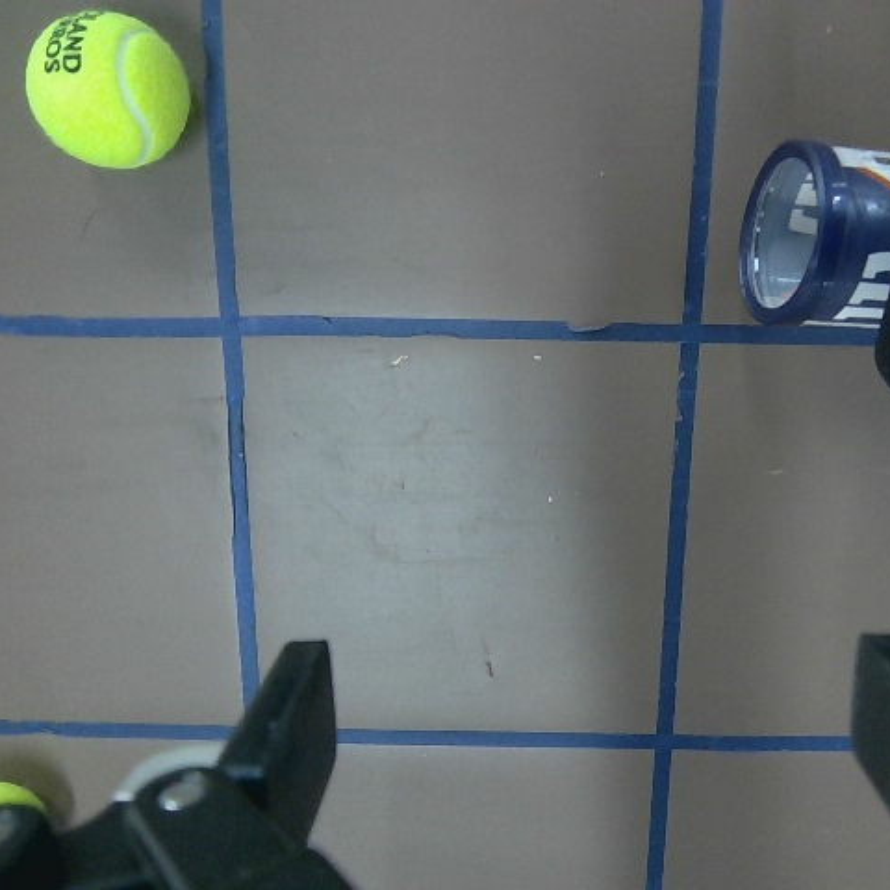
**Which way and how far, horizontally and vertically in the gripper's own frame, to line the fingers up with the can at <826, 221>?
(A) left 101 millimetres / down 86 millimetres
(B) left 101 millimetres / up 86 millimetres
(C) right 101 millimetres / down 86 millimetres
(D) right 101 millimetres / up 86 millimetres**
(D)

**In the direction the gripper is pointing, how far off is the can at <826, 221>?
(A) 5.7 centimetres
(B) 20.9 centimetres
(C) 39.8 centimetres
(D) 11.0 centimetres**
(B)

